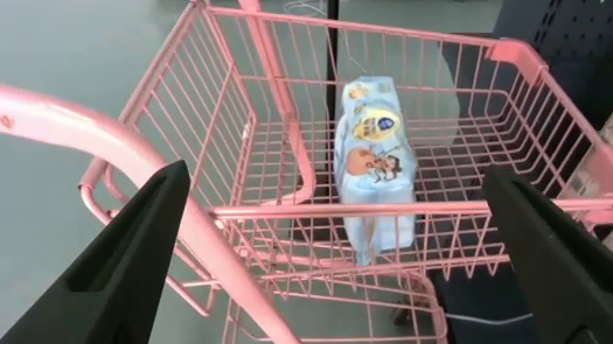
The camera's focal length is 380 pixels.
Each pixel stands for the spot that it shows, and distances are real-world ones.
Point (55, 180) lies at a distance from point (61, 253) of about 30.5 centimetres.
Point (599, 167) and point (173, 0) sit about 237.2 centimetres from each other.
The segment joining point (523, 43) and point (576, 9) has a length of 8.9 centimetres.
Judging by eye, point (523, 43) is 51.4 centimetres from the camera.
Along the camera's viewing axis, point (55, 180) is 127.9 centimetres out.
